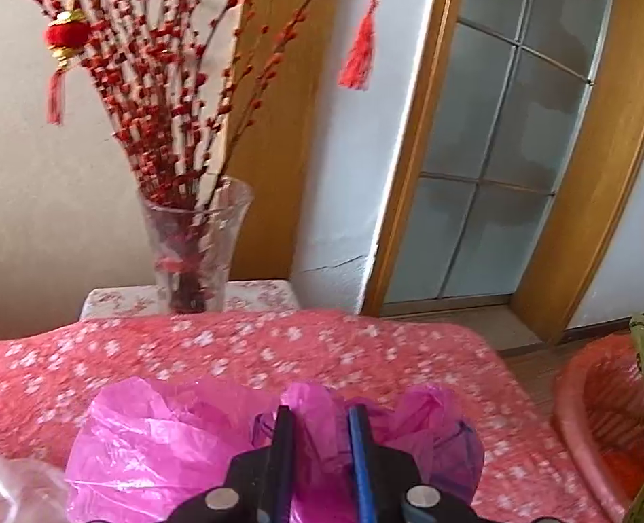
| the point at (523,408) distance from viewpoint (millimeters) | 291 |
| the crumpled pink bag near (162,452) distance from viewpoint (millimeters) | 108 |
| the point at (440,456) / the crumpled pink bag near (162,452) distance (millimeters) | 87 |
